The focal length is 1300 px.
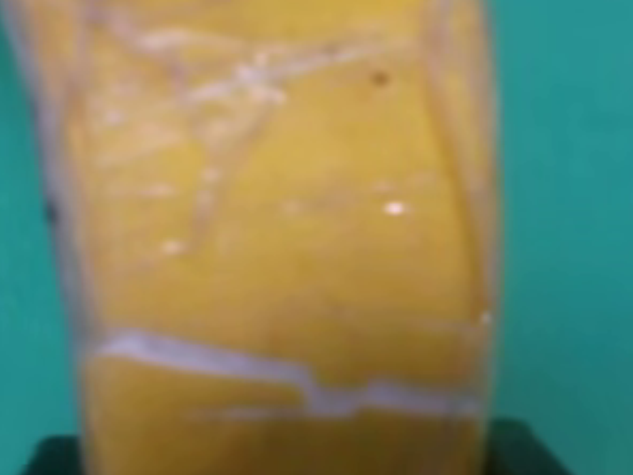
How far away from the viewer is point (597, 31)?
247 millimetres

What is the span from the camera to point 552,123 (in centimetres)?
25.4

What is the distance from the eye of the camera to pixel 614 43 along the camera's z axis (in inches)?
9.77

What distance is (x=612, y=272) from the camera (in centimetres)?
26.6

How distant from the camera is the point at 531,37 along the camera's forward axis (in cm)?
24.7

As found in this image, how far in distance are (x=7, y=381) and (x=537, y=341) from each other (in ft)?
0.36

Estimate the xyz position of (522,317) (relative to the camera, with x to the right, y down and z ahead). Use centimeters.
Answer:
(4.2, 1.6, 26.9)

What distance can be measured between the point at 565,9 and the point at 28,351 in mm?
129

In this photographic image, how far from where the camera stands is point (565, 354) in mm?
272

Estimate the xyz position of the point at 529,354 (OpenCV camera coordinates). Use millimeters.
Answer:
(43, 24, 272)

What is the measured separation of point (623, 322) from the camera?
27.0 centimetres

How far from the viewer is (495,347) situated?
0.841 feet

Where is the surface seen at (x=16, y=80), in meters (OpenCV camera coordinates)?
(-0.059, -0.031, 0.250)

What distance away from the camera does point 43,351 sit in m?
0.27

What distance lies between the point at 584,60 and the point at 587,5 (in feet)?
0.04
